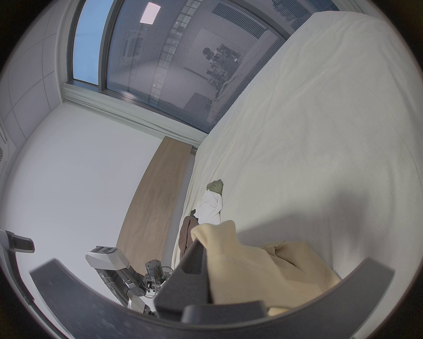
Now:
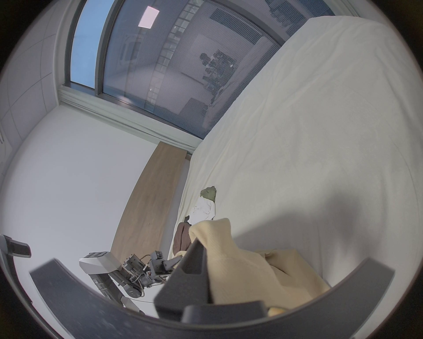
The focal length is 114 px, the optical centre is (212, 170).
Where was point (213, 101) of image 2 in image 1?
[218, 96]
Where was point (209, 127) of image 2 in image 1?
[214, 121]
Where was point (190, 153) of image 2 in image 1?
[195, 148]
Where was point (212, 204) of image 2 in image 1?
[219, 197]
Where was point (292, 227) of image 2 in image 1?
[302, 218]
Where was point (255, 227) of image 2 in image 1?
[264, 219]
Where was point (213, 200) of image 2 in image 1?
[220, 193]
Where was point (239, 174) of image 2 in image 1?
[247, 167]
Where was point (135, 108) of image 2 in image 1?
[140, 103]
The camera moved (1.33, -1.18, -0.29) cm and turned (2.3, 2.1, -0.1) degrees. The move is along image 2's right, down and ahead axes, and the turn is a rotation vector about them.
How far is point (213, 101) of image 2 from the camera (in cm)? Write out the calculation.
Same point in image 1: (218, 96)
Lens distortion: too large to triangulate
Estimated depth ≈ 113.4 cm
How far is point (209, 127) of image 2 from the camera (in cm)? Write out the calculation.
Same point in image 1: (214, 121)
Lens distortion: small
Without the rotation = (214, 121) rotated by (-2.3, -2.1, 0.1) degrees = (210, 126)
Disparity in x = 210 - 209 = 1 px, too small to triangulate
Estimated depth ≈ 140.1 cm
